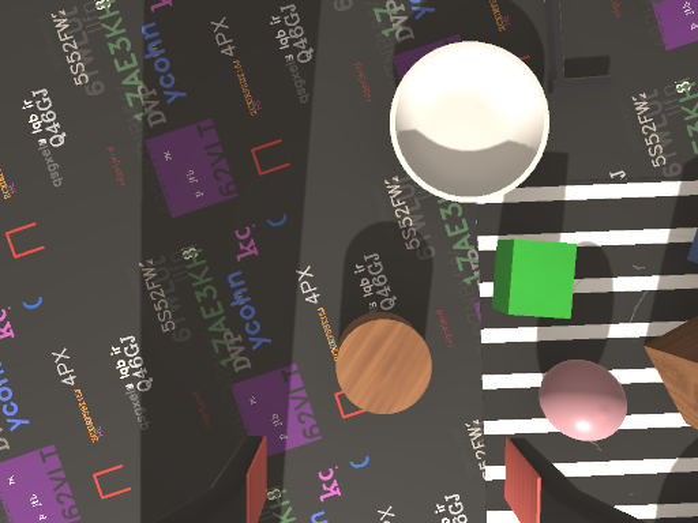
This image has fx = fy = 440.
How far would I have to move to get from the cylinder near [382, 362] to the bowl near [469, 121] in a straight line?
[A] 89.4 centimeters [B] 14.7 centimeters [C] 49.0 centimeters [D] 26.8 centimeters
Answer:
B
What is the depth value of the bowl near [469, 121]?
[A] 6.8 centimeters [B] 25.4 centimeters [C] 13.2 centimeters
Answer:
B
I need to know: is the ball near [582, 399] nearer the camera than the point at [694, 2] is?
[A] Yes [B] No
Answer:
A
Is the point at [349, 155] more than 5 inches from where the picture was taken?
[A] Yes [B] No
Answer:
A
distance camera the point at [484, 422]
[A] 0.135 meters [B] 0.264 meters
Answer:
B
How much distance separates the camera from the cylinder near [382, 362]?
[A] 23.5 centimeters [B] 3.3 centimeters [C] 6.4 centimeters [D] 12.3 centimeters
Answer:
A
